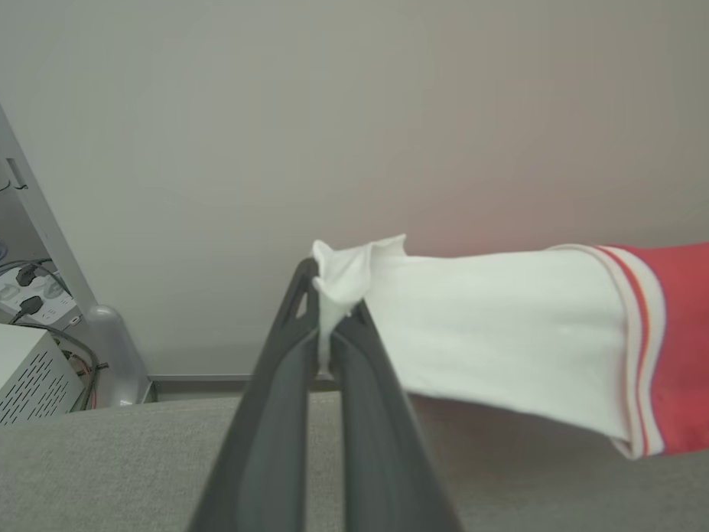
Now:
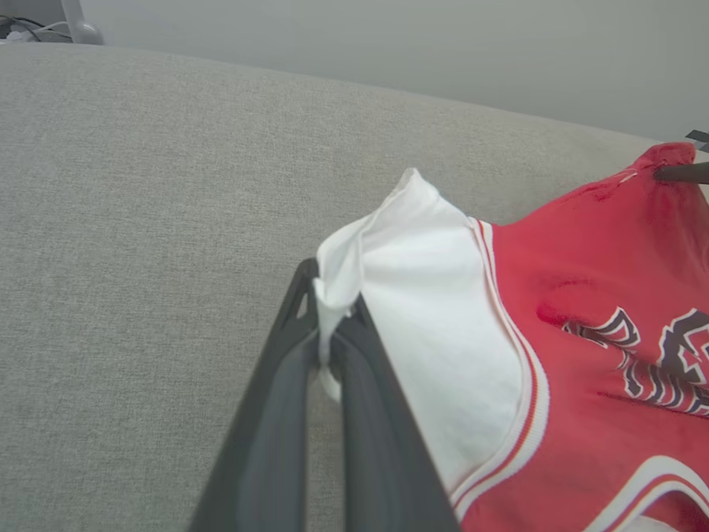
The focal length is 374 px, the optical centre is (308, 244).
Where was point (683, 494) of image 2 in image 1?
out of view
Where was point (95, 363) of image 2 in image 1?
out of view
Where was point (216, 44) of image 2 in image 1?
[260, 312]
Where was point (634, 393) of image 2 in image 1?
out of view
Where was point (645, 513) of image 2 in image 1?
out of view
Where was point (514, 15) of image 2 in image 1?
[648, 226]
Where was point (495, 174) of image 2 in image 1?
out of view
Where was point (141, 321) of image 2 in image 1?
out of view
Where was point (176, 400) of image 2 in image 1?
out of view
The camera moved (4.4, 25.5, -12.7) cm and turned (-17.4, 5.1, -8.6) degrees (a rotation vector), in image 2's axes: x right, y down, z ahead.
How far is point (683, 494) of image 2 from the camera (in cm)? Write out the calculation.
Match in image 1: out of view, so can't triangulate
Depth ~ 20.4 cm
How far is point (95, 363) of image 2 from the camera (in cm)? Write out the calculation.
Match in image 1: out of view, so can't triangulate
Depth ~ 20.6 cm
